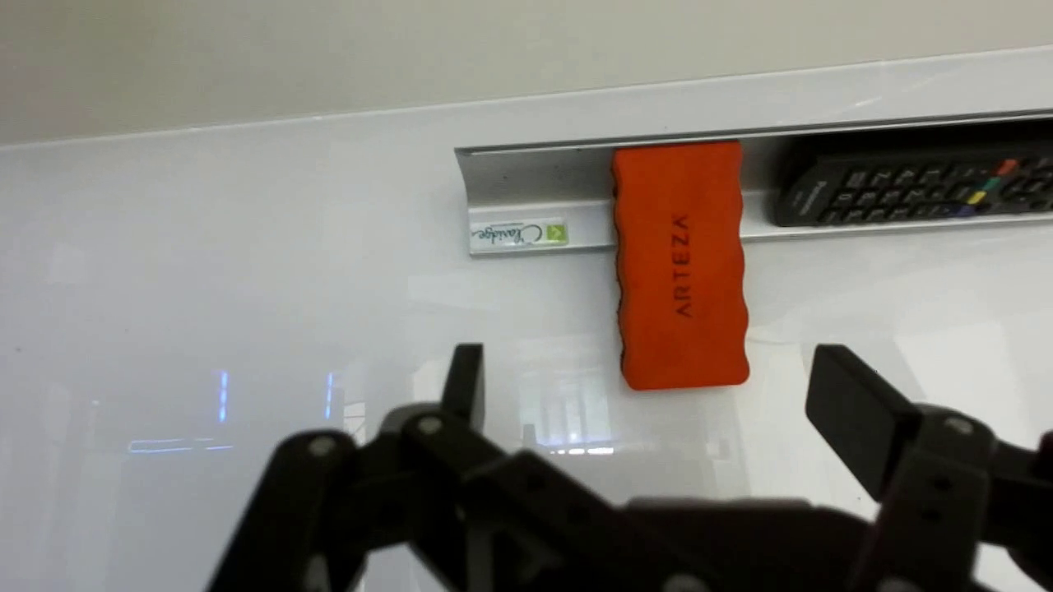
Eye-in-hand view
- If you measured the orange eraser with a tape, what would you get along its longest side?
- 4.2 inches
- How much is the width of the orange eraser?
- 2.1 inches
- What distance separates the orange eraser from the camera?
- 10.5 inches
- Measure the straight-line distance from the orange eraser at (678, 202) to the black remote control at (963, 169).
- 4.9 inches
